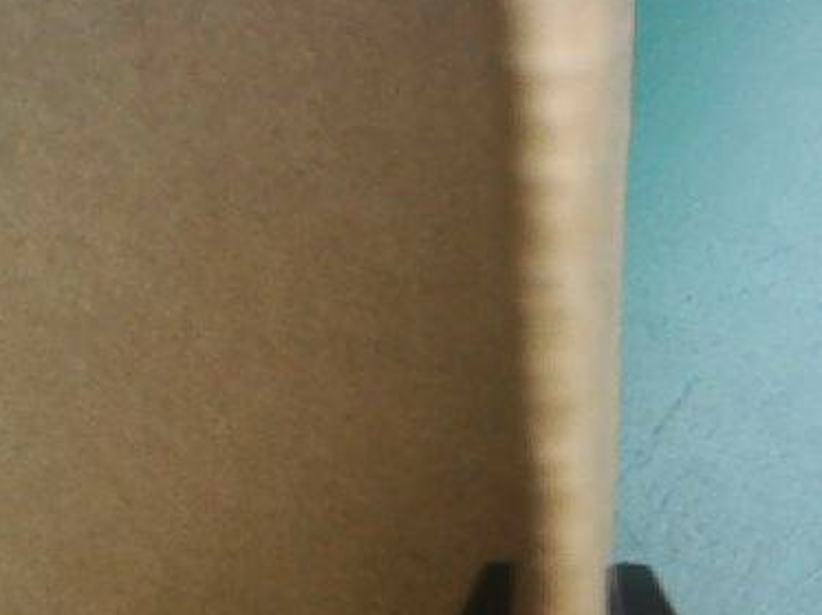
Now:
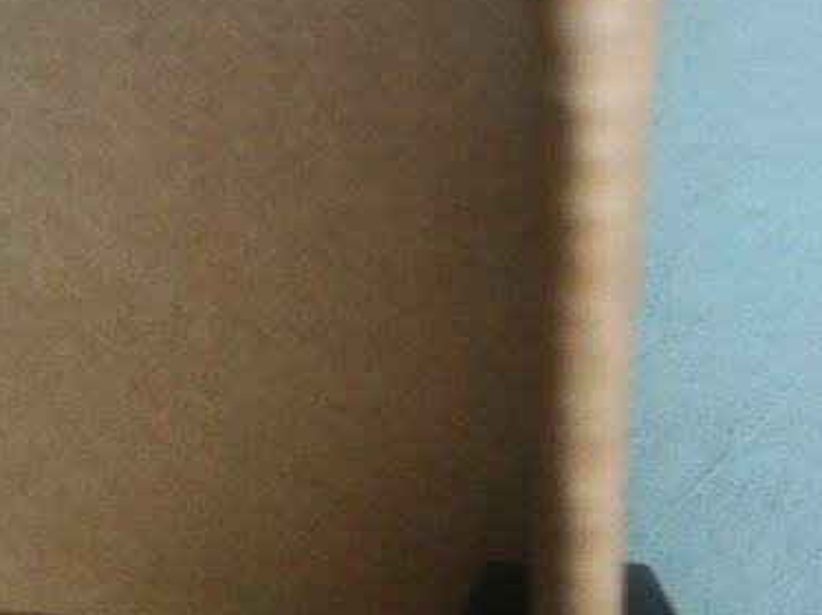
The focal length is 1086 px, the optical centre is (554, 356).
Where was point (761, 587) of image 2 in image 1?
out of view
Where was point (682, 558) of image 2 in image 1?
out of view
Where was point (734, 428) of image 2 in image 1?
out of view
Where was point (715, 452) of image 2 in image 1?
[819, 558]
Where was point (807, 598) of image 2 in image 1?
out of view
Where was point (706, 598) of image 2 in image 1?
out of view
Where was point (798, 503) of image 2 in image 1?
out of view
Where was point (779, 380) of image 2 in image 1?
out of view
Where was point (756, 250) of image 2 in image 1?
out of view
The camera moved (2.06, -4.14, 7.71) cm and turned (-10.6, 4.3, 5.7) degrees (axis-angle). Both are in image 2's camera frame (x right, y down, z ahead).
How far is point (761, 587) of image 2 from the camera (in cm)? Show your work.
In image 1: out of view, so can't triangulate
Estimated depth ~ 34.6 cm
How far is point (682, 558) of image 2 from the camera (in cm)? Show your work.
In image 1: out of view, so can't triangulate
Estimated depth ~ 34.7 cm
